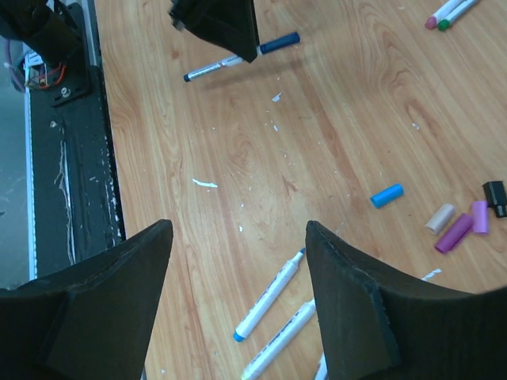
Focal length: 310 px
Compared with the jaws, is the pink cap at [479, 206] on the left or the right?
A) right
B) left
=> A)
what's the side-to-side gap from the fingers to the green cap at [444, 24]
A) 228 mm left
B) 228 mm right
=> B)
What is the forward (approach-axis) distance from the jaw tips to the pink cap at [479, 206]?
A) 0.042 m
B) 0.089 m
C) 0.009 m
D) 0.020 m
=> B)
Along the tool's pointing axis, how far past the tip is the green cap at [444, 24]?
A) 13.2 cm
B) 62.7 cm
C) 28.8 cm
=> C)
